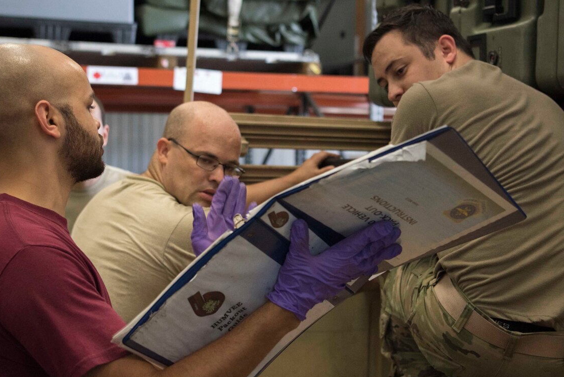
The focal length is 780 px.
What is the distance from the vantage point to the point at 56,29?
4.72 meters

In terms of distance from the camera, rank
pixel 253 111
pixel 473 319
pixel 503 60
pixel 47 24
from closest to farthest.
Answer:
pixel 473 319
pixel 503 60
pixel 47 24
pixel 253 111

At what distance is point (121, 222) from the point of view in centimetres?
244

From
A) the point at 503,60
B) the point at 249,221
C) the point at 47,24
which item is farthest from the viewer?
the point at 47,24

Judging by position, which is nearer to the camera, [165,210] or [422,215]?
[422,215]

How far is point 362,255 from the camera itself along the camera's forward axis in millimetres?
1396

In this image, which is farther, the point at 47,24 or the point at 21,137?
the point at 47,24

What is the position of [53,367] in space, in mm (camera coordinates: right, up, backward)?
(-386, -301, -1317)

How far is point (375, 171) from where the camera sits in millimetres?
1240

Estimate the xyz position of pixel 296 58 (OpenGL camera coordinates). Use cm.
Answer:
(10, 89, -533)

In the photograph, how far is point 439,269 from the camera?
239 cm

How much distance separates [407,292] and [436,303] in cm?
16

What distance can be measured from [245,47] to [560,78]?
2.88m

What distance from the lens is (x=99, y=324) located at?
133 cm

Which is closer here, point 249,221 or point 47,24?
point 249,221

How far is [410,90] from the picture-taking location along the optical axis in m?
2.24

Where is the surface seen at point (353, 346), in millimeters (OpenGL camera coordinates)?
(262, -583, -2883)

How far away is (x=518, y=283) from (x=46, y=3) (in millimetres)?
3525

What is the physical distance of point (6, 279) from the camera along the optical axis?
133 cm

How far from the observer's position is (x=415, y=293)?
239 centimetres

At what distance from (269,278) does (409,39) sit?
1428mm

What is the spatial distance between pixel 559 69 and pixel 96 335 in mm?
2026

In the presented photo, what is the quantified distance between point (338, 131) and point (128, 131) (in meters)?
5.09
